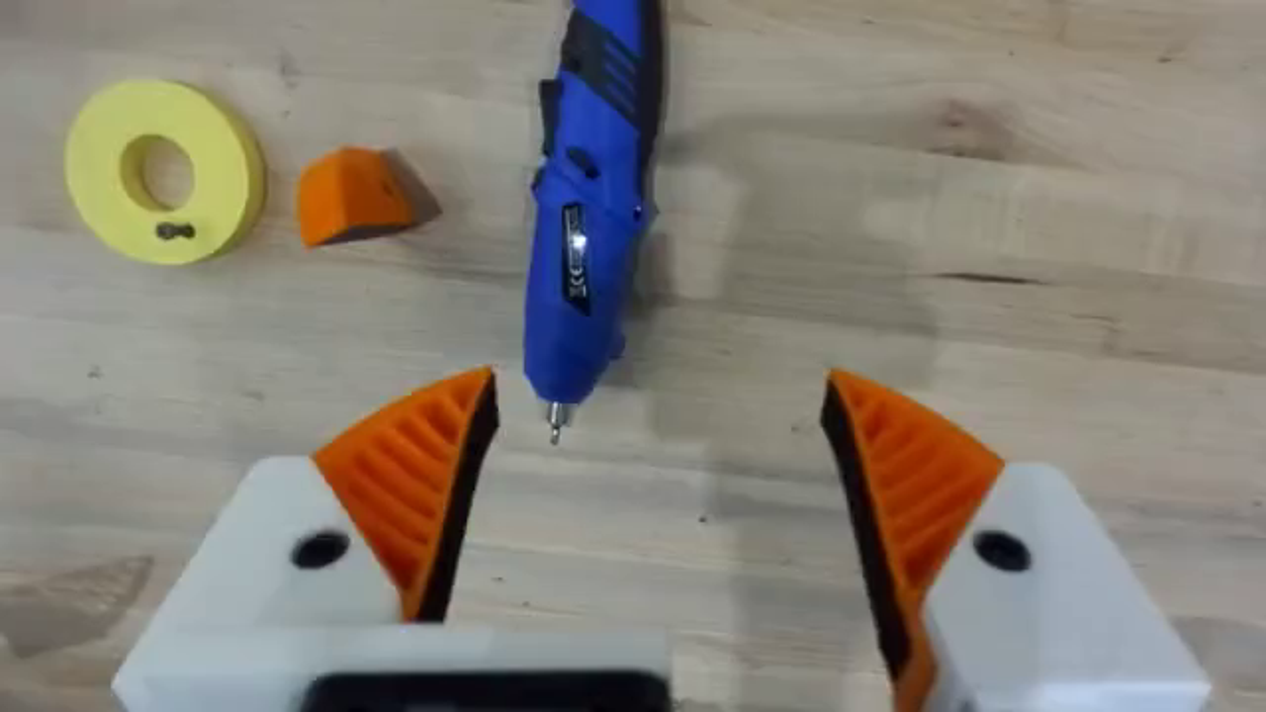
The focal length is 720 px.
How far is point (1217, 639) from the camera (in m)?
0.41
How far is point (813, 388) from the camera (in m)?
0.39
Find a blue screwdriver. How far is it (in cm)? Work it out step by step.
Pixel: (604, 91)
Edges: (536, 216), (646, 225)
Size in pixels = √((646 − 536)² + (225 − 216)²) = 110 px
True size ≈ 5.2 cm
Distance = focal length × true size / size in pixels = 720 × 5.2 / 110 = 34.0 cm
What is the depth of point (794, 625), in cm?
41.3
